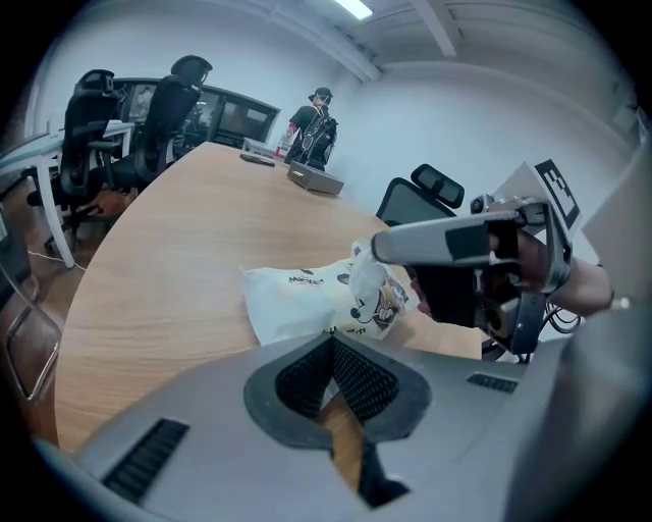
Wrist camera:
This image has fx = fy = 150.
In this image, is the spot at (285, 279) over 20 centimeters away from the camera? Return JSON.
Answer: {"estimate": false}
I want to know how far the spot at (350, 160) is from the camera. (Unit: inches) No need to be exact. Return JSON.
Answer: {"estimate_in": 74}
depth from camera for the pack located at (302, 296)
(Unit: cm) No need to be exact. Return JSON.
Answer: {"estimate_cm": 11}
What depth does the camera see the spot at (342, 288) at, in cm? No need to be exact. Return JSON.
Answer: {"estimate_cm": 13}
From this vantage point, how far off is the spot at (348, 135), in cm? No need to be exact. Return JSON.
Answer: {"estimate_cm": 187}
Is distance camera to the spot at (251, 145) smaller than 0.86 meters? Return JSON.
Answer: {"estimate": false}
